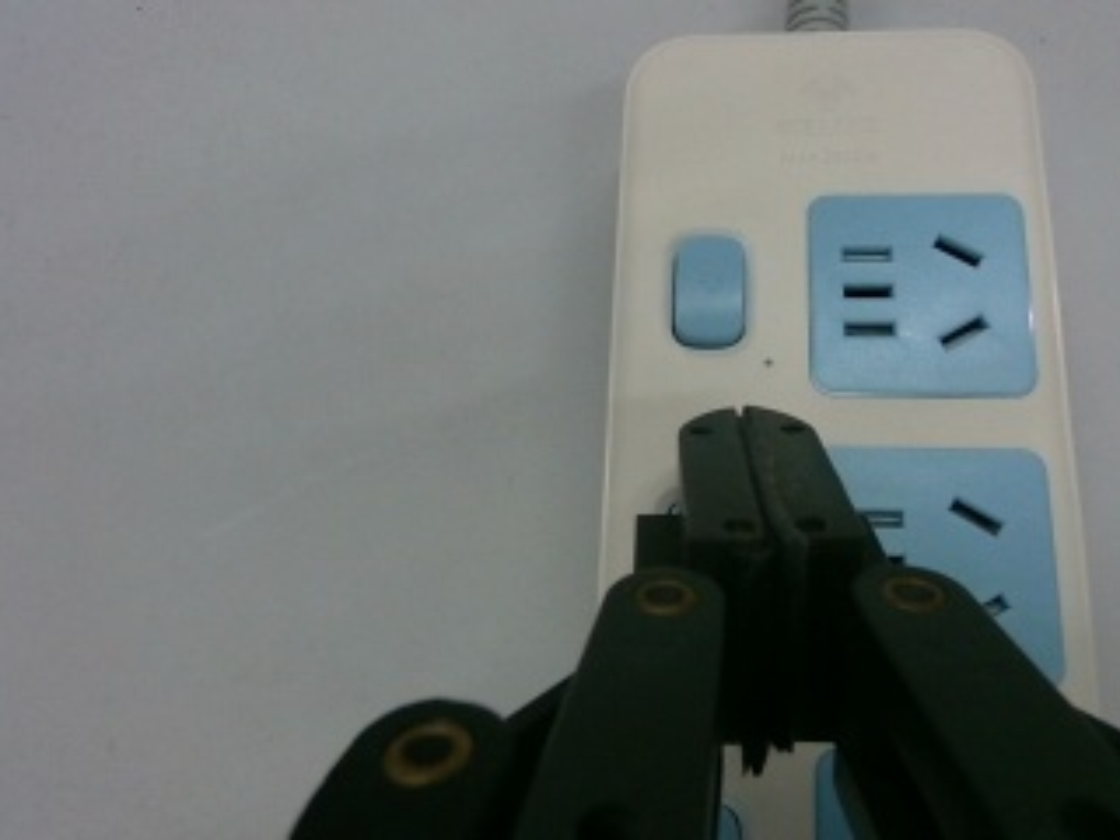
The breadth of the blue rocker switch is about 0.011 m.
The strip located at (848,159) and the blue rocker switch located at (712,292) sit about 0.033 m from each other.
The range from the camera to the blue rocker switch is 0.119 m.
